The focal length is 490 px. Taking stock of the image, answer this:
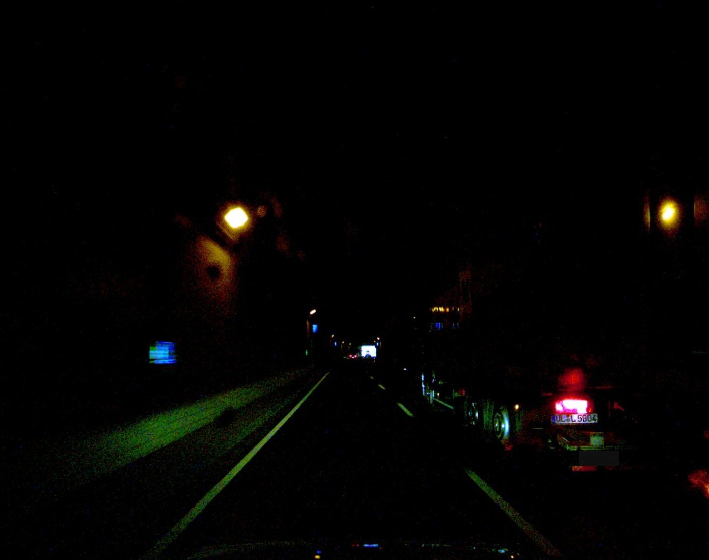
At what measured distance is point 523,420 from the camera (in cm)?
636

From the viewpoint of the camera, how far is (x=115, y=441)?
540 cm

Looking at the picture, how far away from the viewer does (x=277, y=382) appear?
18.3 metres

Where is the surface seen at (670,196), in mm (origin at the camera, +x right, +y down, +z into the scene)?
(2088, -538, 3392)

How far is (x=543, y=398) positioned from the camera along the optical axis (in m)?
5.68

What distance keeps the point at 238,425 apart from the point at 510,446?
204 inches

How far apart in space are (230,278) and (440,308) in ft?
15.9

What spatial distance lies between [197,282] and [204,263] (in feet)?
2.09

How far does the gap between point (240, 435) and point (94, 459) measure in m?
3.70

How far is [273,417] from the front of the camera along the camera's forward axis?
11626 mm

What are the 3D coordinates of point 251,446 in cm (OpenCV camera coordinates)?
(-174, 276, 795)

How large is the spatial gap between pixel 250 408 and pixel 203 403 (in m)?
3.29

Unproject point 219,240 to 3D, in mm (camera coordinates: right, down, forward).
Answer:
(-2829, -798, 10408)

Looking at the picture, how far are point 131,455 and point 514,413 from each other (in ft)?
16.4

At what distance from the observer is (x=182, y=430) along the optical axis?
7.65 meters

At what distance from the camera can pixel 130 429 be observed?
5784mm

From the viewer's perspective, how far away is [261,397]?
1467cm

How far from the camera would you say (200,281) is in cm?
898
